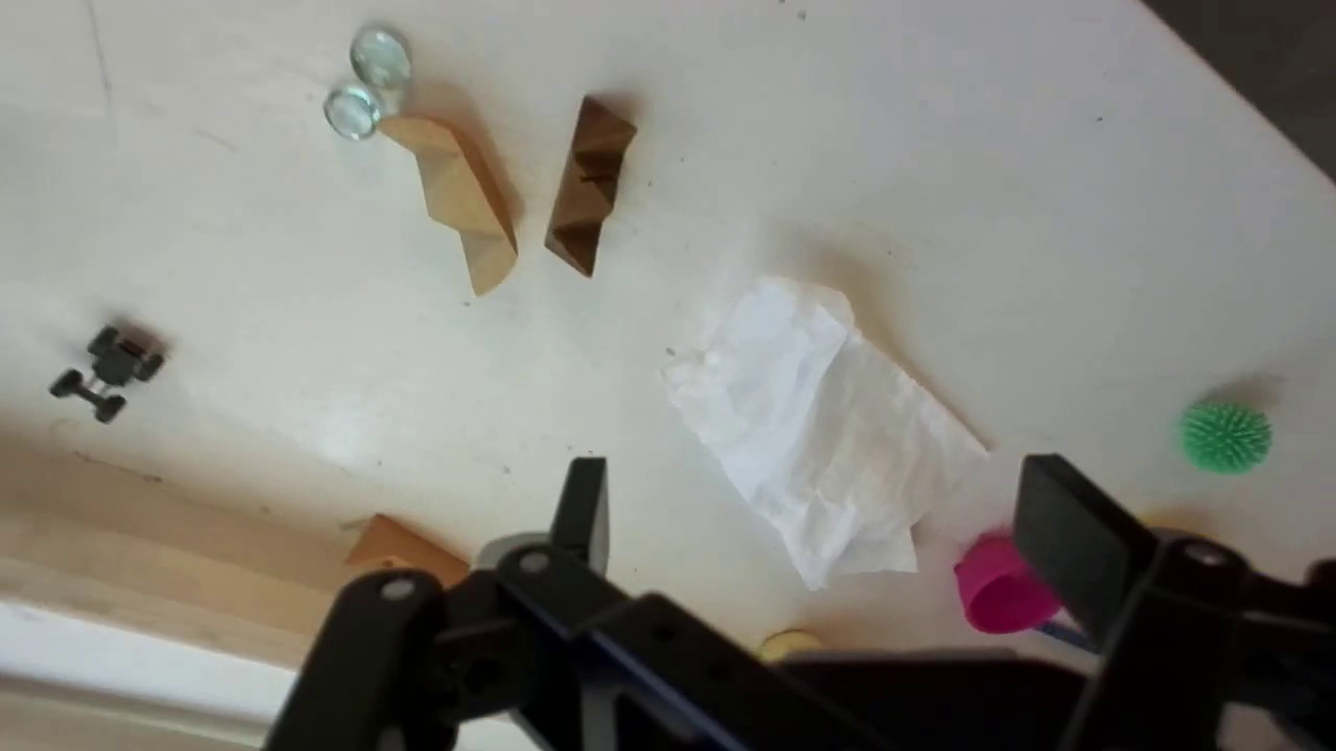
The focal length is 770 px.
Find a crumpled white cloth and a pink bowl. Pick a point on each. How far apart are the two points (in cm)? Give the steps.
Crumpled white cloth: pixel (835, 438), depth ≈ 36.8 cm
Pink bowl: pixel (992, 578), depth ≈ 42.0 cm
Offset across the image ≈ 12.6 cm
Depth offset = 42.0 - 36.8 = 5.2 cm
Straight-line distance = sqrt(offset across the image^2 + depth offset^2) = sqrt(12.6^2 + 5.2^2) = 13.6 cm
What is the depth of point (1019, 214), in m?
0.330
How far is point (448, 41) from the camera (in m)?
0.273
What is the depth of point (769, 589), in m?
0.450
